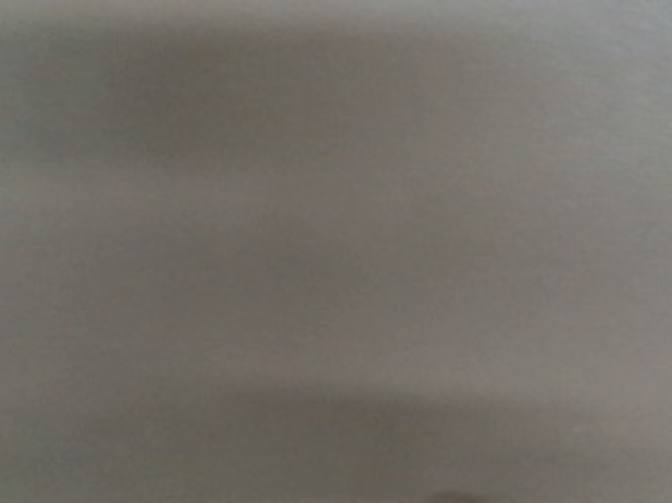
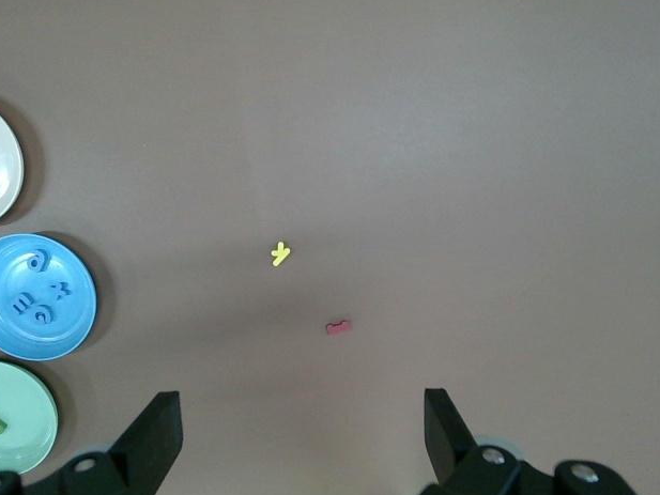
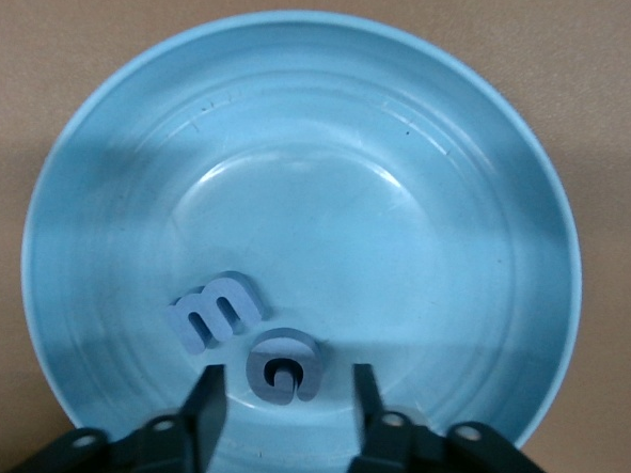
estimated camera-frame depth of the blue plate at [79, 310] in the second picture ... 63.6 cm.
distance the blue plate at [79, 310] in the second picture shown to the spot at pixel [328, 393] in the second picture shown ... 41.0 cm.
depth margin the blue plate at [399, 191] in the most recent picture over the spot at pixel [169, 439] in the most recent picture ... 4.7 cm.
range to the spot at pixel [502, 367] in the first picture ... 22.8 cm.
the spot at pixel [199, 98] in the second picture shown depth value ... 59.2 cm.
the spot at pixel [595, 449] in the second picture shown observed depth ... 66.3 cm.
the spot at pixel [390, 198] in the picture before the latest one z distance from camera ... 60.8 cm.
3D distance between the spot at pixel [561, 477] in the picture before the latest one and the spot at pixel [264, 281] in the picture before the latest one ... 55.9 cm.
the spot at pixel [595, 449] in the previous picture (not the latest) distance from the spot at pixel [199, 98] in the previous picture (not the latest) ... 82.3 cm.
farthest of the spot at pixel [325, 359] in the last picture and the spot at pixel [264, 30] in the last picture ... The spot at pixel [325, 359] in the last picture.
